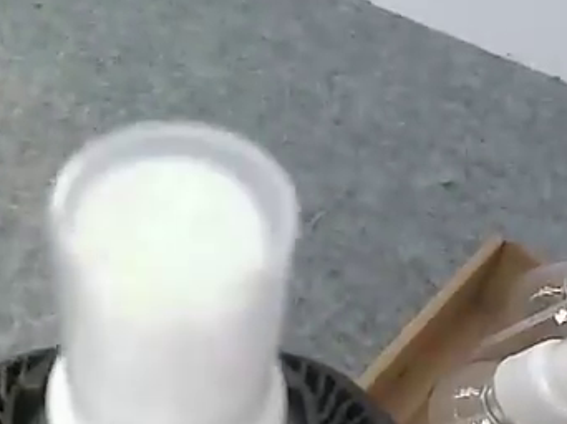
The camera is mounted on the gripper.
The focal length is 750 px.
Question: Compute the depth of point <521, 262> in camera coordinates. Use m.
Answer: 0.382

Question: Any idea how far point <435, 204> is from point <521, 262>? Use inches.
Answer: 3.9

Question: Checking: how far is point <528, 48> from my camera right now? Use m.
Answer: 0.568

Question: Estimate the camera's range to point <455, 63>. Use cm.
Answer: 56.5

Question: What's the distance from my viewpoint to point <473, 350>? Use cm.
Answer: 40.5

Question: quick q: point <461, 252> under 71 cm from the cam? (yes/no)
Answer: yes

